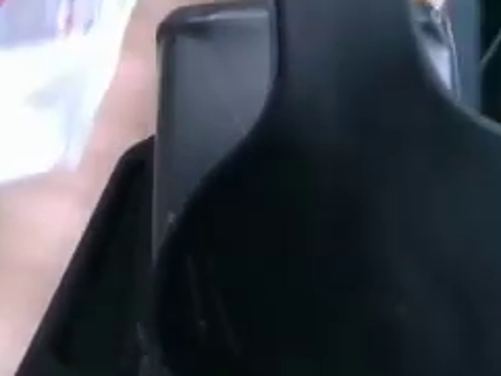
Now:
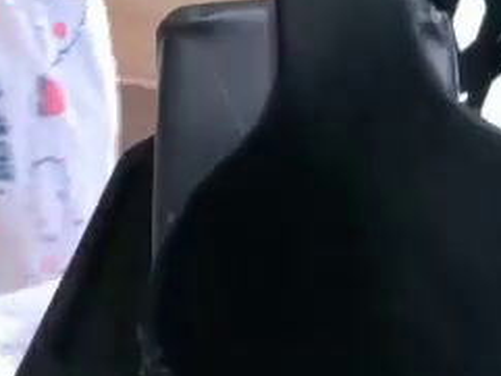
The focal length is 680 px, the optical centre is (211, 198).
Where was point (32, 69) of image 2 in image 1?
out of view
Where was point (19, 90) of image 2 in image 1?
out of view
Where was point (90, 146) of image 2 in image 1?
out of view
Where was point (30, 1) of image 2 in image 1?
out of view
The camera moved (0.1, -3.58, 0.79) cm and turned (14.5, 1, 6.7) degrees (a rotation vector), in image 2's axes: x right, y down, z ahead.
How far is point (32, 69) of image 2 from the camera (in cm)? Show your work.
Match in image 1: out of view, so can't triangulate
Depth by eye: about 46.4 cm
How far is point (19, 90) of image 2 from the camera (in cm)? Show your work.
Match in image 1: out of view, so can't triangulate
Depth by eye: about 48.0 cm
